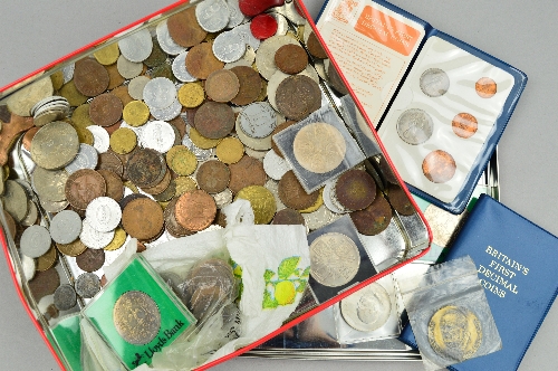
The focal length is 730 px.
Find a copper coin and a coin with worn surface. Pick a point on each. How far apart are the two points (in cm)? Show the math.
Copper coin: at (298, 97), depth ≈ 52.1 cm
Coin with worn surface: at (454, 333), depth ≈ 51.8 cm
Difference across the image ≈ 20.0 cm
Depth difference = 52.1 − 51.8 = 0.3 cm
Distance = √(difference across the image² + depth difference²) = √(20.0² + 0.3²) = 20.0 cm
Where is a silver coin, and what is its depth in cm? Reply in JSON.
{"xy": [334, 259], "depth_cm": 49.4}
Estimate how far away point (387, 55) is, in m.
0.56
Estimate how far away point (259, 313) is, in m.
0.48
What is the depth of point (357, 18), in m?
0.56
